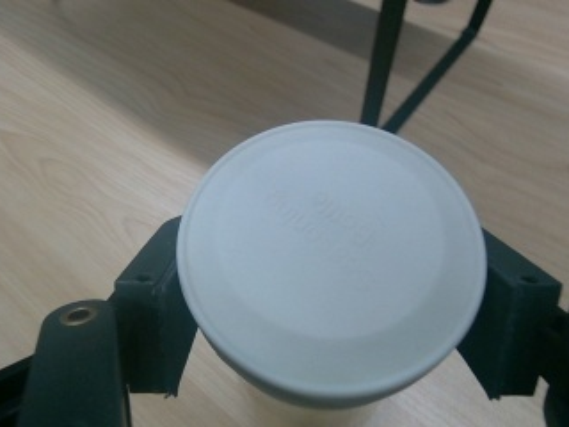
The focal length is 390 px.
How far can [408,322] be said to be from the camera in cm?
7.1

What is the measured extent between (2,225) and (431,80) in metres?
0.50

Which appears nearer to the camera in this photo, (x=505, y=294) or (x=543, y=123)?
(x=505, y=294)

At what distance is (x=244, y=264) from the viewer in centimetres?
7.8

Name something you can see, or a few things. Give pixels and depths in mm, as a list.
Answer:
- white lid [331, 258]: 78 mm

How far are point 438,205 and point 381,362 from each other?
0.119ft

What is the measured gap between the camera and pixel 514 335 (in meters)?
0.08

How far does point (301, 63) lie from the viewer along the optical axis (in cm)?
49.7

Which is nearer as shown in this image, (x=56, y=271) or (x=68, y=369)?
(x=68, y=369)

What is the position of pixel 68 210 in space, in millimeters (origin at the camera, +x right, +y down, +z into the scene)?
(-219, -3, 389)

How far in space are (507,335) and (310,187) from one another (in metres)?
0.05

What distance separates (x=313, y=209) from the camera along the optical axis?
8.4 centimetres

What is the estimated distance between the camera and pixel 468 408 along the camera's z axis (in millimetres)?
281

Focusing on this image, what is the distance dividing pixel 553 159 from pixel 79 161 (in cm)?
50.5

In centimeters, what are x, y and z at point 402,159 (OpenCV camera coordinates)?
(2.8, -1.3, 9.0)

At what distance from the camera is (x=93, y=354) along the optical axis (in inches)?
2.31

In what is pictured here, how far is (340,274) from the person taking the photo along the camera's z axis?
0.08 m

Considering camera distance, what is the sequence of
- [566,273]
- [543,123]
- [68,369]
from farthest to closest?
[543,123] → [566,273] → [68,369]
